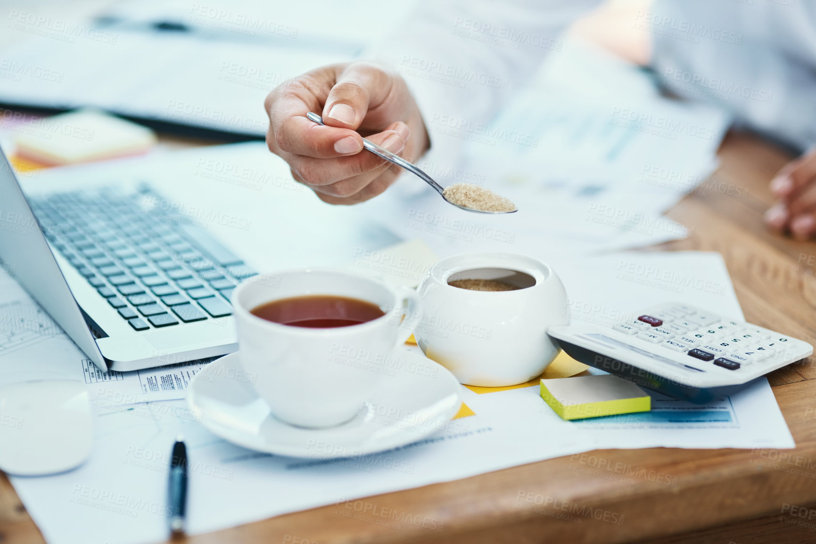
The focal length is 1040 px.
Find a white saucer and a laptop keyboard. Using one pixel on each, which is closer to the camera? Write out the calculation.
White saucer: at (363, 434), depth ≈ 52.7 cm
Laptop keyboard: at (142, 255), depth ≈ 74.7 cm
Compare the depths: 52.7 < 74.7
Closer: white saucer
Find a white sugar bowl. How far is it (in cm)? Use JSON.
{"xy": [490, 318], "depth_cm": 57.6}
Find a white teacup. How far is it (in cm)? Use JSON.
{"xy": [320, 353], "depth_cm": 50.7}
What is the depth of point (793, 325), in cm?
69.4
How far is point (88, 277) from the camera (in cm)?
70.8
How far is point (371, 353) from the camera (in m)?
0.520
